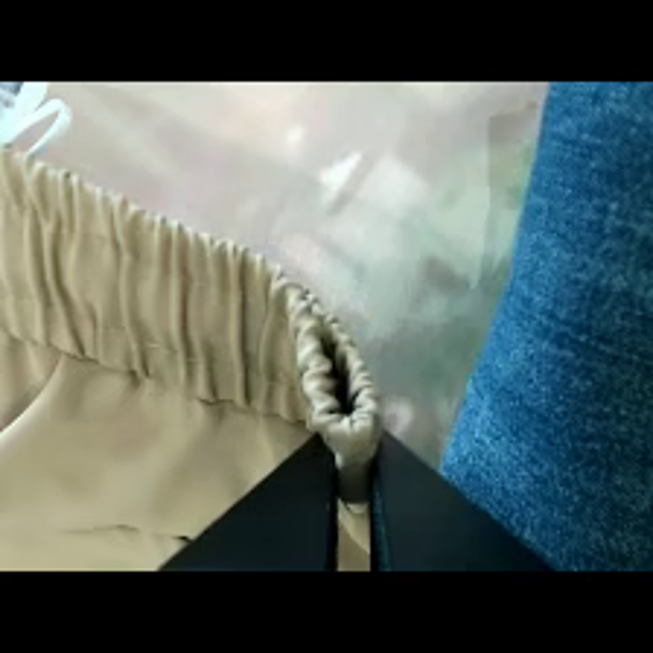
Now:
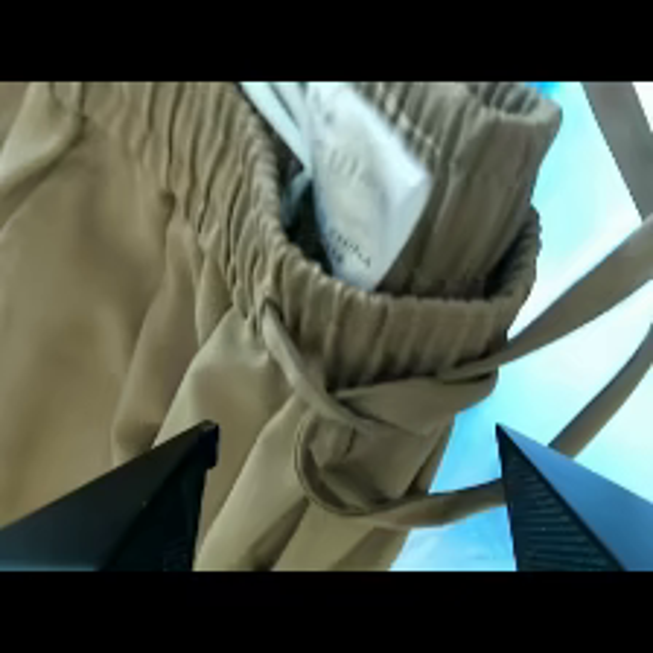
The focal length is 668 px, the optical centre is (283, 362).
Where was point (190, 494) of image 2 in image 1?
on the gripper
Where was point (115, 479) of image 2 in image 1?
on the gripper
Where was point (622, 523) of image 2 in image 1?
on the gripper
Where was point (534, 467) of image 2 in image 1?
on the gripper
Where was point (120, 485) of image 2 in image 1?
on the gripper
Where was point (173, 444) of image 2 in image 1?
on the gripper
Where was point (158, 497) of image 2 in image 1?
on the gripper
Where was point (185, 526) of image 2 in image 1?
on the gripper
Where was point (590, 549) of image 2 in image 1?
on the gripper
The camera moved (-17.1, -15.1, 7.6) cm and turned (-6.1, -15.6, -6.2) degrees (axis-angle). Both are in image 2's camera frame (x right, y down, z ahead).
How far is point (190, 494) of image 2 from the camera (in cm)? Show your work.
In image 1: it moves with the camera, so can't triangulate
Depth by eye ~ 15.1 cm
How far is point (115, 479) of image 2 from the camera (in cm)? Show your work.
In image 1: it moves with the camera, so can't triangulate
Depth by eye ~ 13.0 cm
